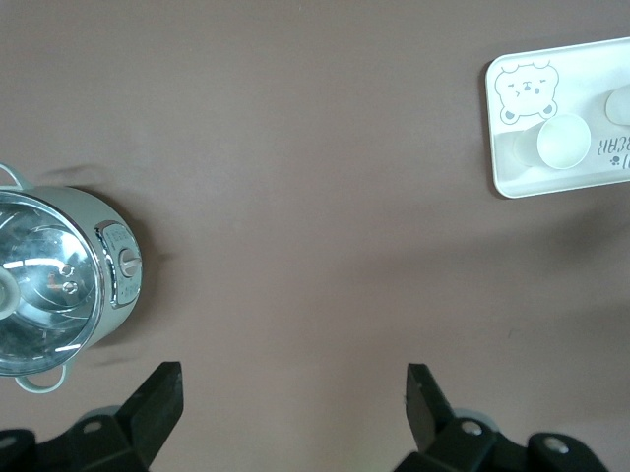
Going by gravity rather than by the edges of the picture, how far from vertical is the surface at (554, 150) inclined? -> approx. 87°
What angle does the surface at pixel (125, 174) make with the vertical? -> approx. 90°
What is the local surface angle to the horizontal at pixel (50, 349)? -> approx. 54°
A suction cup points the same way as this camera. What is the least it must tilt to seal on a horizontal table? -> approx. 7°
